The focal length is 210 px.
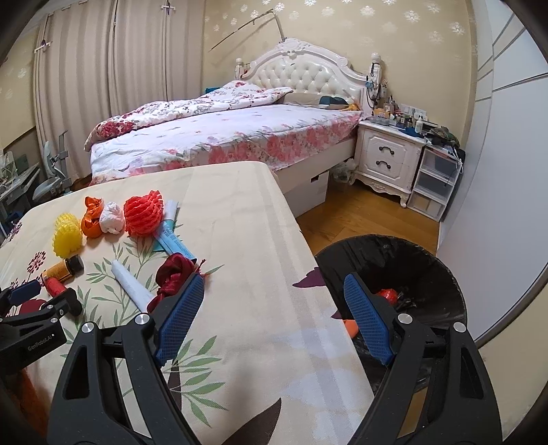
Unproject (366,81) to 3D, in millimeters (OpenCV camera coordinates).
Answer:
(814, -1233, 1439)

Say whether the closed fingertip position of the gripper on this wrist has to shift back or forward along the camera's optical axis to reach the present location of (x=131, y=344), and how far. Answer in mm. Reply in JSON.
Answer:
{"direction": "back", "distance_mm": 77}

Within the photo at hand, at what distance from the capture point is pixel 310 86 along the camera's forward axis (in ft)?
5.933

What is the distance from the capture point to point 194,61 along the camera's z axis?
7.393 feet

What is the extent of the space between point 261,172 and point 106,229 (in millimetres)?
278

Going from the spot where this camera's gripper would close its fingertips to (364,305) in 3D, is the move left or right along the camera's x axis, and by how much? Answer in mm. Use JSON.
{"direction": "right", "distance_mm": 41}

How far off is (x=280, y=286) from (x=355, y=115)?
5.191ft

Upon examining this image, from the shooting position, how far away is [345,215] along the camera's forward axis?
1357 mm

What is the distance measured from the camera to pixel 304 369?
12.2cm

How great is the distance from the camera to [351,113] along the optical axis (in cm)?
138.8

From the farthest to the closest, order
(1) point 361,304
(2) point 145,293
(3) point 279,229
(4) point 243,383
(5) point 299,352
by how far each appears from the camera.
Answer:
(3) point 279,229 → (2) point 145,293 → (5) point 299,352 → (4) point 243,383 → (1) point 361,304

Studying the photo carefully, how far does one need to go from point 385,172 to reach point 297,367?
5.359ft

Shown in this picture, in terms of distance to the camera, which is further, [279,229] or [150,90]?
[150,90]

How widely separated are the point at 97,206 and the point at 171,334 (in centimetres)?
28.7

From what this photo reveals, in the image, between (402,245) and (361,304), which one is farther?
(402,245)

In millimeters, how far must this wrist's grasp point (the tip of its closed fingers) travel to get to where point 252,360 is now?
66

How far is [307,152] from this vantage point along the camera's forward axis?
1.042 m

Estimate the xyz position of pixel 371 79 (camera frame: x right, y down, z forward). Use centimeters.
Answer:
(84.1, -123.9, 139.8)

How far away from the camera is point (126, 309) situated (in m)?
0.150

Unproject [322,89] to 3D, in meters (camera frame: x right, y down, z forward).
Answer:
(0.468, -1.293, 1.751)

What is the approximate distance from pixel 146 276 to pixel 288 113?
1285mm

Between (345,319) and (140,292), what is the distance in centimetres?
28.9

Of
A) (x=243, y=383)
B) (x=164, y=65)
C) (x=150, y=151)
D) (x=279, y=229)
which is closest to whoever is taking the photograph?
(x=243, y=383)

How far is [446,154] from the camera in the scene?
104.8cm

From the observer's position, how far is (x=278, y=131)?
2.831ft

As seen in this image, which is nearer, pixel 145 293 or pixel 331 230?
pixel 145 293

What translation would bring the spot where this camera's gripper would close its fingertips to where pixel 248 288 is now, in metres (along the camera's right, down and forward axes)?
(-0.025, 0.024, 0.053)
